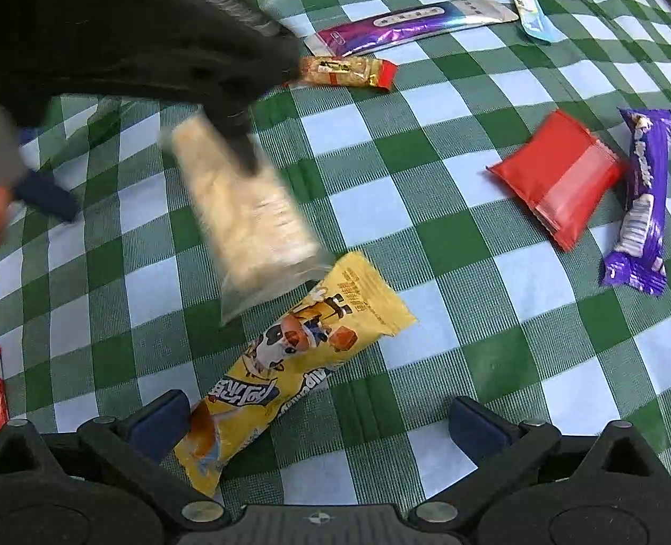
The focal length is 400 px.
1. the spot at pixel <229, 232> further from lens than the spot at pixel <17, 300>
no
2. Compute the depth difference, the spot at pixel <363, 8> minus the spot at pixel <562, 426>. Reply in plain English.
0.122m.
3. From the camera, how far is the spot at pixel <98, 140>? Reply in plain English.
About 0.230m.
4. In the actual world, the spot at pixel <52, 442> is how far from the spot at pixel <17, 300>? Reply in plain English.
It comes to 0.182m.
5. What is the depth value of the spot at pixel <266, 189>? Reply in plain English.
The spot at pixel <266, 189> sits about 0.163m away.
6. How far off is the spot at pixel <52, 442> from whoever took this picture? Reply in plain English.
0.069m, roughly.
7. The spot at pixel <562, 426> is how far from the spot at pixel <266, 189>? Reply in plain English.
Close to 0.153m.
